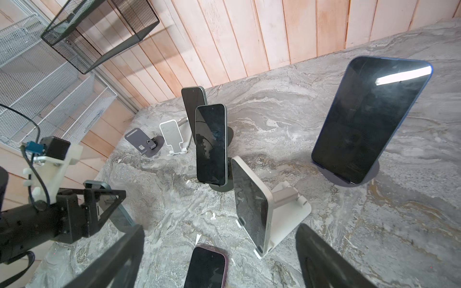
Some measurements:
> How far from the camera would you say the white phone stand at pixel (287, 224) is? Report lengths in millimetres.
It's 261 millimetres away.
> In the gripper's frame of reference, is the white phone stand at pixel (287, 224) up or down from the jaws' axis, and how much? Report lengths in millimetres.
It's 144 millimetres down.
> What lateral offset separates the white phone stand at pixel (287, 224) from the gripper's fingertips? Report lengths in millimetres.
That's 113 millimetres right.
